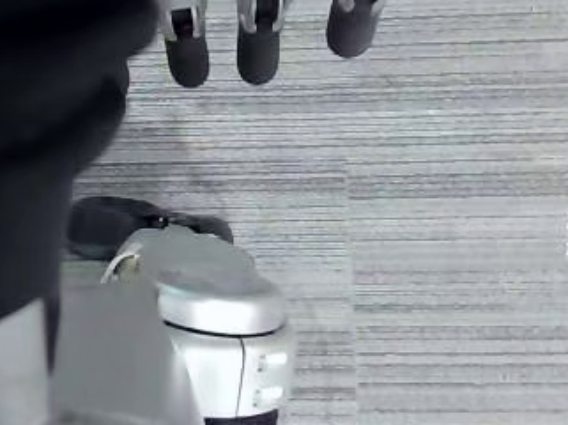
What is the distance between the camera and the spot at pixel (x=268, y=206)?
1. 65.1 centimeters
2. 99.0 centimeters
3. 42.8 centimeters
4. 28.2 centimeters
1.
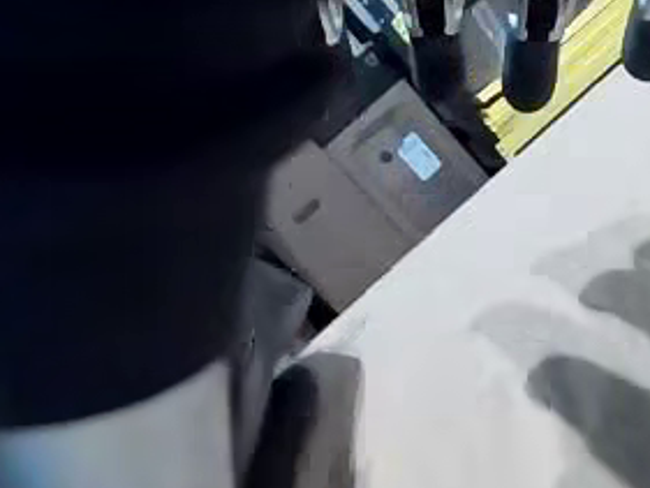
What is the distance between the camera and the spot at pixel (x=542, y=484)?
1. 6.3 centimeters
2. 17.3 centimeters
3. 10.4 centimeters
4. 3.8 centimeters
3.
